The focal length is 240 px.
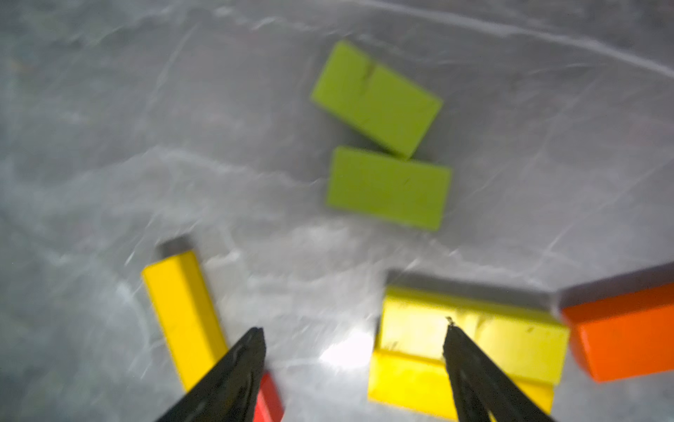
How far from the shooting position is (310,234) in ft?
0.485

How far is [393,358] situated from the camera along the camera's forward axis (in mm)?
130

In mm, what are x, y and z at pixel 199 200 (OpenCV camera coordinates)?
(-98, -4, 160)

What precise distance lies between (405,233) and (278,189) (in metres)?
0.082

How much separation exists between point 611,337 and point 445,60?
0.149 m

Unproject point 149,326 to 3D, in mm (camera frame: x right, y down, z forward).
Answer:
(-147, 84, 179)

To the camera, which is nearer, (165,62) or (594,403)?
(594,403)

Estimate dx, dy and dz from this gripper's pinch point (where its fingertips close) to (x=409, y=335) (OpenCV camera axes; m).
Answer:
(0.035, 0.014, 0.033)

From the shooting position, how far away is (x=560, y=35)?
0.115 m

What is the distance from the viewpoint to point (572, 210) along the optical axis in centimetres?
12.1

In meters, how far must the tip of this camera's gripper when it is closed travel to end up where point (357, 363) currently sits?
0.069

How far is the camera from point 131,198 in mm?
170

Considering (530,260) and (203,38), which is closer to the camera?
(530,260)

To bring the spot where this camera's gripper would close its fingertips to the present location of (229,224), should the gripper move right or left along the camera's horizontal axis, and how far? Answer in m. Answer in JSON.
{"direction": "left", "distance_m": 0.077}

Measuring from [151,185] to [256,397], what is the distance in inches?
5.94

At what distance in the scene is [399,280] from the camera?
5.52 inches

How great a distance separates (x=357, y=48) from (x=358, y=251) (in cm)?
10.9

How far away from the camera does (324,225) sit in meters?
0.146

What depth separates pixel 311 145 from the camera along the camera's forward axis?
0.468ft

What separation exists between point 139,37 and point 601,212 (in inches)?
11.41

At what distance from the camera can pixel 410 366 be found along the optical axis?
5.07 inches

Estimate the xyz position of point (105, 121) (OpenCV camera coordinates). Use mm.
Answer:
(-170, -57, 168)

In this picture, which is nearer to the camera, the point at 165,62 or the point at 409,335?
the point at 409,335

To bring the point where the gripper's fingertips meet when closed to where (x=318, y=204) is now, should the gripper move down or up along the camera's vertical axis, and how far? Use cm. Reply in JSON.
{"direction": "up", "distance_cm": 5.2}

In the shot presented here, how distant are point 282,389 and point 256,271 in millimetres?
78
